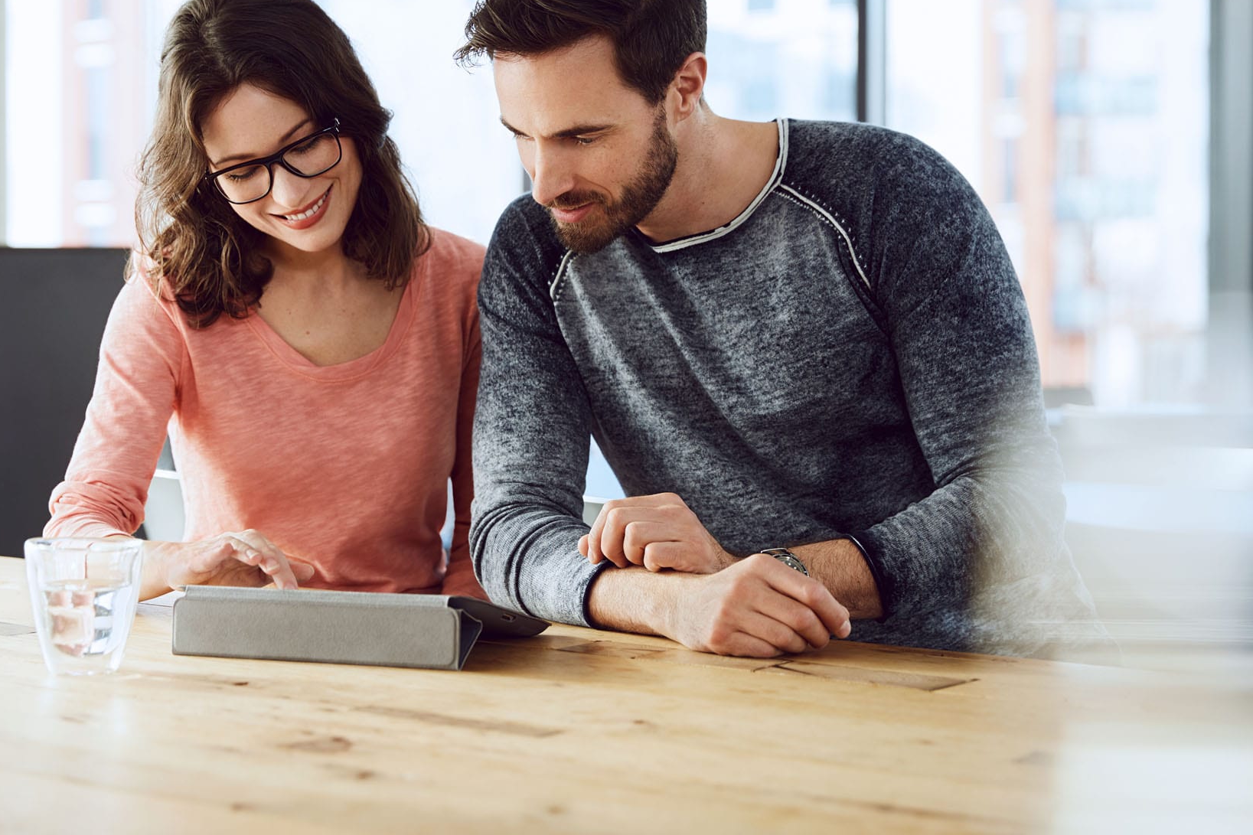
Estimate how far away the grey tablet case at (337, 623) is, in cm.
101.4
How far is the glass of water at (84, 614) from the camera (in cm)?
96.2
